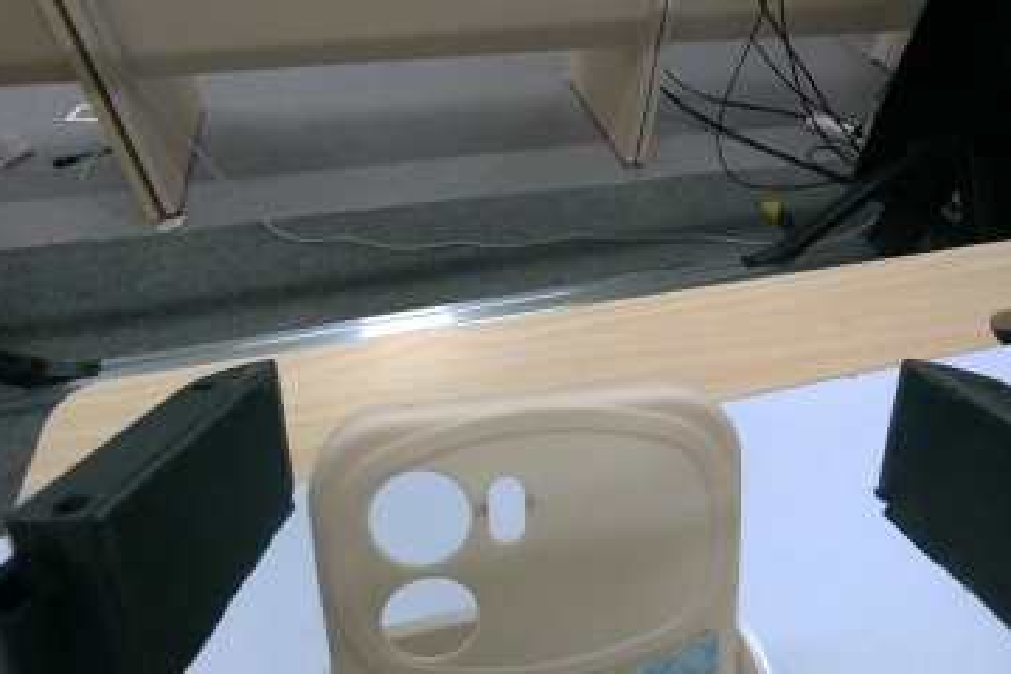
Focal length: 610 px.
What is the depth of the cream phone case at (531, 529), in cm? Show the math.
True span ≈ 8.3 cm
Opposite edges: (313, 529), (739, 529)
Span in the image = 739 - 313 = 426 px
Distance from the camera = focal length * true span / span in the image = 610 * 8.3 / 426 = 11.9 cm
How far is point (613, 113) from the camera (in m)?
1.69
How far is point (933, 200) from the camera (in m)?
1.27
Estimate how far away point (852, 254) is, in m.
1.42
